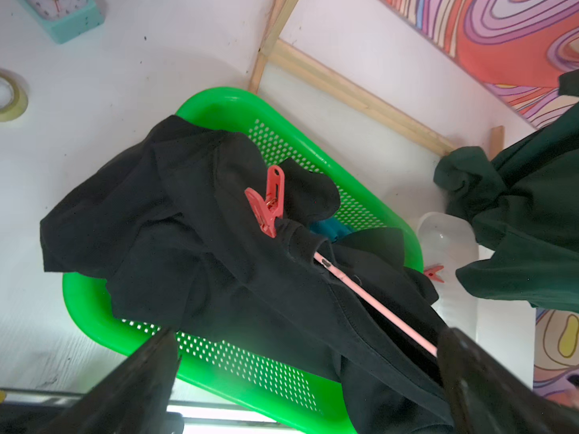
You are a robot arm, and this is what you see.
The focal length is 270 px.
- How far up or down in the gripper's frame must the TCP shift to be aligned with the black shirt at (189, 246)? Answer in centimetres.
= down by 6.7
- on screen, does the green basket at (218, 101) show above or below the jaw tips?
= above
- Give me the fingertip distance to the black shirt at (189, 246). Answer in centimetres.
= 18.7
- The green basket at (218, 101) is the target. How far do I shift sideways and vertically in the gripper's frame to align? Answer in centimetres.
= left by 9.4, then up by 3.9
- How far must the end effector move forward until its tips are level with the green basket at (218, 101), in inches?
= 9.4
